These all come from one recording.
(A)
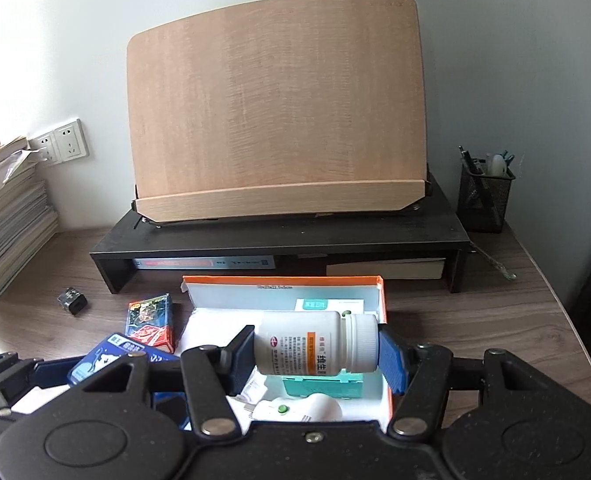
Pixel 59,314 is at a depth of 16.1 inches.
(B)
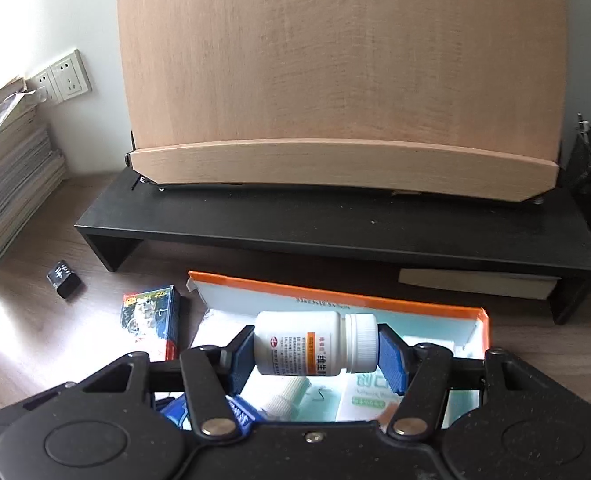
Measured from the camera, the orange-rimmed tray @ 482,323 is 7.3 inches away.
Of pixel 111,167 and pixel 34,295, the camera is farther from pixel 111,167.
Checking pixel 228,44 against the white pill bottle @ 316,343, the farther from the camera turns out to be pixel 228,44.
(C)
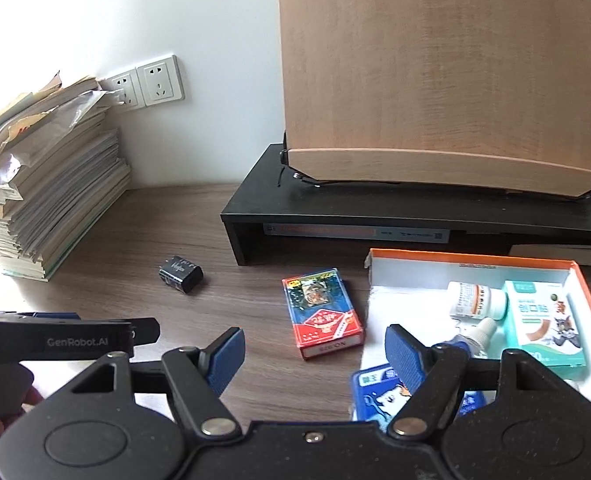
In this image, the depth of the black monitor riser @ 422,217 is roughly 11.8 inches.
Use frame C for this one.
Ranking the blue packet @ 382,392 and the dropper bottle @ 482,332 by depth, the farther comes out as the dropper bottle.
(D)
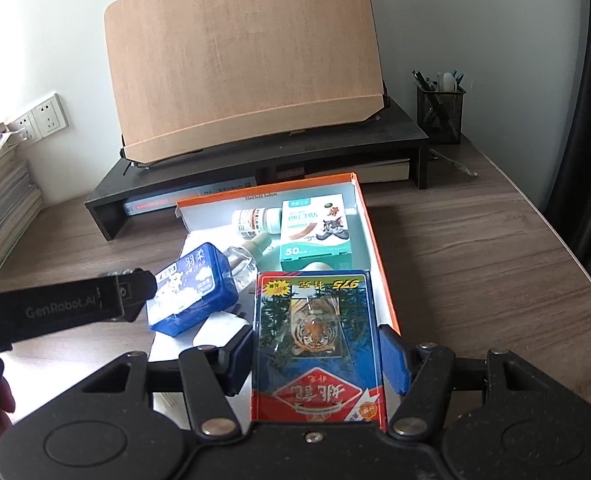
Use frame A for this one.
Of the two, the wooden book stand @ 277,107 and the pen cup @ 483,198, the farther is the pen cup.
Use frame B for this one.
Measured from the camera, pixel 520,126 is 7.5 inches away.
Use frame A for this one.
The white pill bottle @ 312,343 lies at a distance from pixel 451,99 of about 18.4 inches.
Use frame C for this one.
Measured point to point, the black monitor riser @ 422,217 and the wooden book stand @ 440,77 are 6.1 inches apart.
